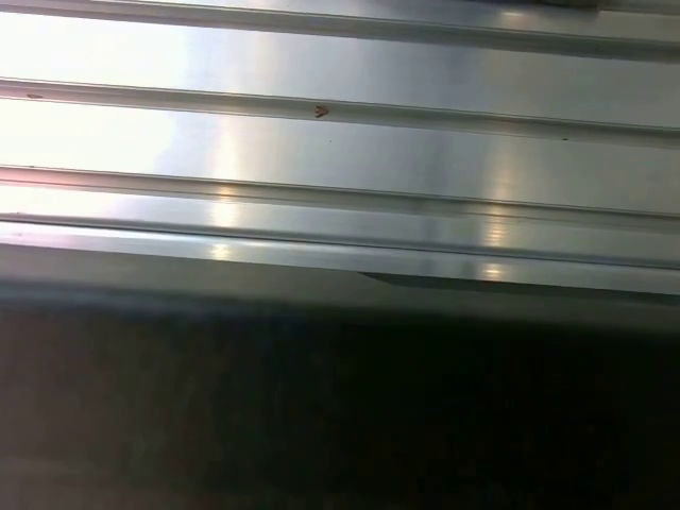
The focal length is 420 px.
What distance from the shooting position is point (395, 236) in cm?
20.6

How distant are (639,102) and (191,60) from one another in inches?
8.23

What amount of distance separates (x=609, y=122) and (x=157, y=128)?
21.0 centimetres

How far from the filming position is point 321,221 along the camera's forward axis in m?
0.206

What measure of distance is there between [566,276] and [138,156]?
0.698 ft

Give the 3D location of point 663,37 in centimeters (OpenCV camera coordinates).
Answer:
(15.1, -10.3, 19.4)

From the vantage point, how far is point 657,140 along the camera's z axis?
0.198 metres

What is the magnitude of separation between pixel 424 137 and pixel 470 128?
2.2 centimetres

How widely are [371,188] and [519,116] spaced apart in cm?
7.6

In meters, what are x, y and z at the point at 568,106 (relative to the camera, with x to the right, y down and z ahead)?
(0.108, -0.071, 0.194)

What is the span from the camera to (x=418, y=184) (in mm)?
197

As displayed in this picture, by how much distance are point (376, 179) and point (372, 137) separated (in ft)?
0.064

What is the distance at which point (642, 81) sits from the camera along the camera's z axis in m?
0.195

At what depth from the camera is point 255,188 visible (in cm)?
20.0

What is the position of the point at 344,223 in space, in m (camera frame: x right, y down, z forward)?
(0.004, -0.018, 0.206)

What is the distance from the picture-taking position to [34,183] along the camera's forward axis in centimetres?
20.0

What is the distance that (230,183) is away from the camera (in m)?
0.201

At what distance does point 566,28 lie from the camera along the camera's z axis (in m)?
0.195
